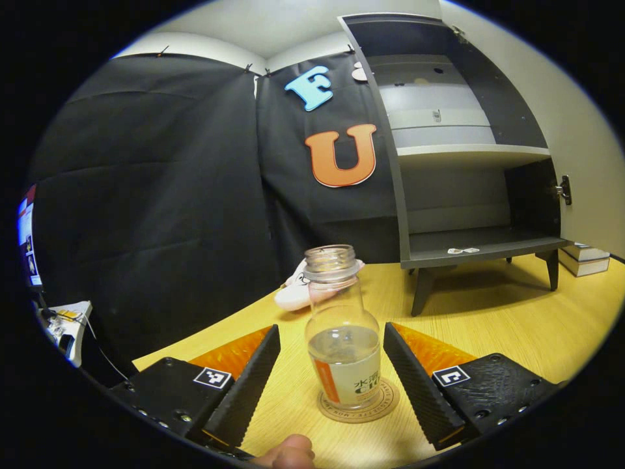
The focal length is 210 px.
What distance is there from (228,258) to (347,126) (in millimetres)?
770

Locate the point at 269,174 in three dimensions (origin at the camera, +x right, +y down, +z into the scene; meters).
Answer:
(-0.200, -0.303, 0.893)

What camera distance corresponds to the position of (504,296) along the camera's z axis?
0.277 m

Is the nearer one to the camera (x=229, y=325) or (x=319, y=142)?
(x=229, y=325)

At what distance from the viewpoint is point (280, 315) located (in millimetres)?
439

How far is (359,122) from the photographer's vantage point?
0.736 metres

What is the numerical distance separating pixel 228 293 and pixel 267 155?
69.9 cm

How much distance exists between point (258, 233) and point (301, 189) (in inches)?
10.96

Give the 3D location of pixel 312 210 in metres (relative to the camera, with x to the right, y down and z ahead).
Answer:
(0.000, -0.110, 0.843)

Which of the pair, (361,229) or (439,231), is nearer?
(439,231)

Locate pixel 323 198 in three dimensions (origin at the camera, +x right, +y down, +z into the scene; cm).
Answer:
(4.1, -16.4, 81.8)

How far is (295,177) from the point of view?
0.864 meters

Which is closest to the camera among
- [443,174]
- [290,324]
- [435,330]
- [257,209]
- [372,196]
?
[435,330]

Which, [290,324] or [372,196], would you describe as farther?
[372,196]

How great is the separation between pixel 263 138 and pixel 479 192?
932 millimetres

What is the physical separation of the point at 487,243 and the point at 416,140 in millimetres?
387

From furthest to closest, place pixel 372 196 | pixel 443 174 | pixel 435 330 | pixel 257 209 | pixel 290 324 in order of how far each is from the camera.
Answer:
pixel 257 209
pixel 372 196
pixel 443 174
pixel 290 324
pixel 435 330

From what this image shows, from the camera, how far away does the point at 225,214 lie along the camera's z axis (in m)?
0.765

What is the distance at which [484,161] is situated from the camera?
287 millimetres

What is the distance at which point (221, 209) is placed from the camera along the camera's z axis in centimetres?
75.2

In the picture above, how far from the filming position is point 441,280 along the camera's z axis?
1.472 ft

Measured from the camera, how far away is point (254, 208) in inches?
33.86

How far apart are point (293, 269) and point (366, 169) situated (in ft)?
1.871
